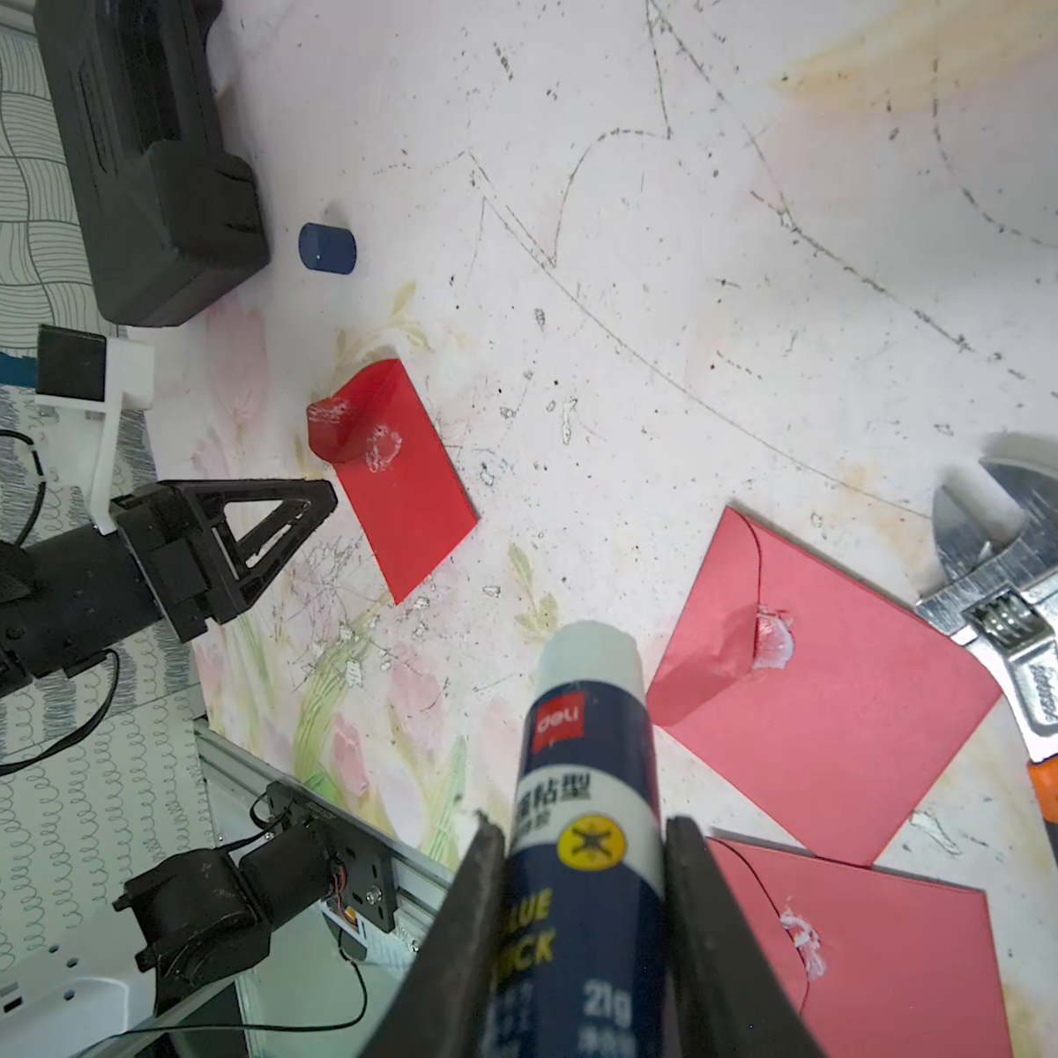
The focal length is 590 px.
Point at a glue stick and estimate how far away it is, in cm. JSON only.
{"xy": [581, 953], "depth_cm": 6.8}
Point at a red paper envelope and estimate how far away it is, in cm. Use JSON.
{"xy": [893, 986], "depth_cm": 23.9}
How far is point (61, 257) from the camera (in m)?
0.632
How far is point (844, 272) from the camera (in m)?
0.205
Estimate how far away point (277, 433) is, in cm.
47.3
